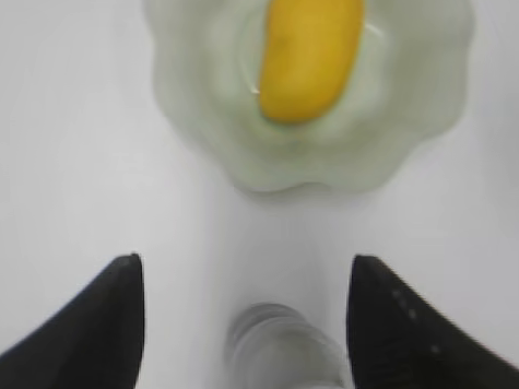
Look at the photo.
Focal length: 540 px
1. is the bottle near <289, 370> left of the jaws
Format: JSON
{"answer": false}
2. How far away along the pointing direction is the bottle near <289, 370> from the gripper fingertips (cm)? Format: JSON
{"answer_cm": 7.6}
